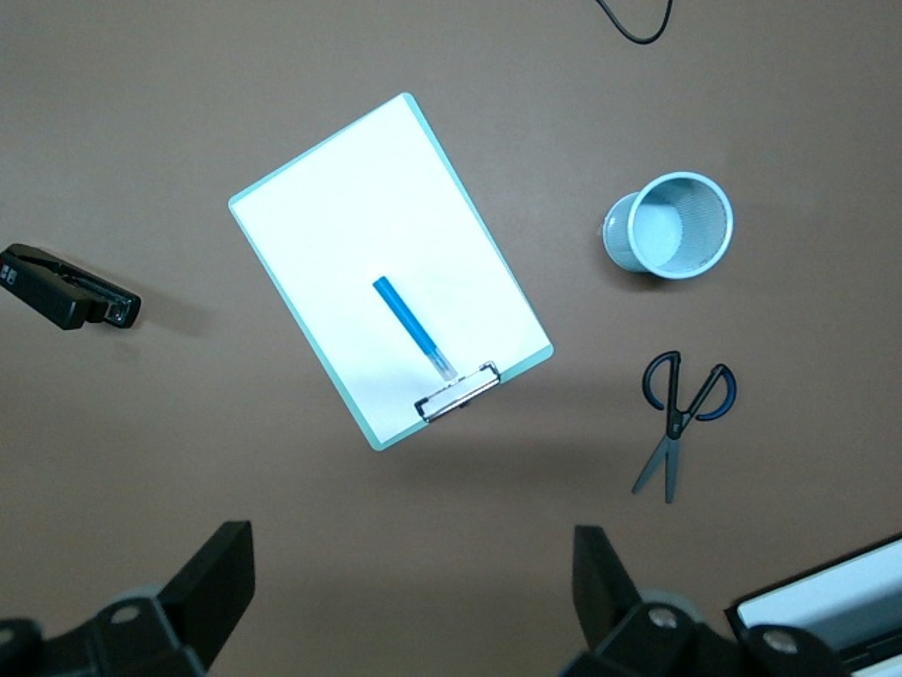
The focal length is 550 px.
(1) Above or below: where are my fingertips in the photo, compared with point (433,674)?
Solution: Above
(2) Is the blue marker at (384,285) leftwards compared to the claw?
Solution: Yes
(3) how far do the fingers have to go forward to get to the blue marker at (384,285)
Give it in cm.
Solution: 40.7 centimetres
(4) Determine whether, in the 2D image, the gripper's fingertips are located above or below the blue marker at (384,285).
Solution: Below
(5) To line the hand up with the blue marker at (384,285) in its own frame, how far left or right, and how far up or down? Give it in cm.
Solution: Left 5.7 centimetres and up 7.0 centimetres
